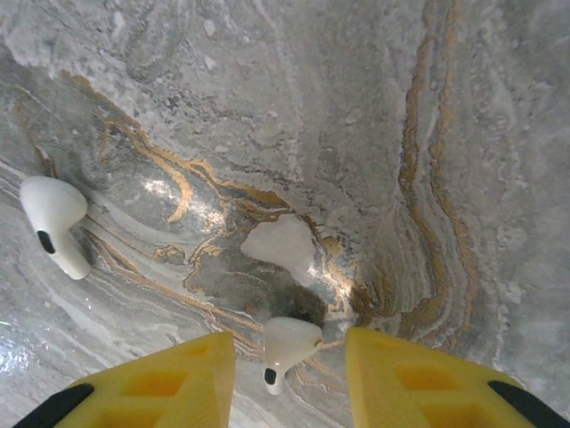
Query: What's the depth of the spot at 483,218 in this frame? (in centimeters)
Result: I'd estimate 7.8 cm.
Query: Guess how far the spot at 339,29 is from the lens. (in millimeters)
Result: About 68 mm.
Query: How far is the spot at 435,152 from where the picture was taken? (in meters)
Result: Somewhere near 0.075 m.
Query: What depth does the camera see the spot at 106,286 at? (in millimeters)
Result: Maybe 110 mm.
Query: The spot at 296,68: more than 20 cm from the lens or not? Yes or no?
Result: No
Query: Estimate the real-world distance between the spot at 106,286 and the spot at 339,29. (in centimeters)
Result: Estimated: 10.0 cm.
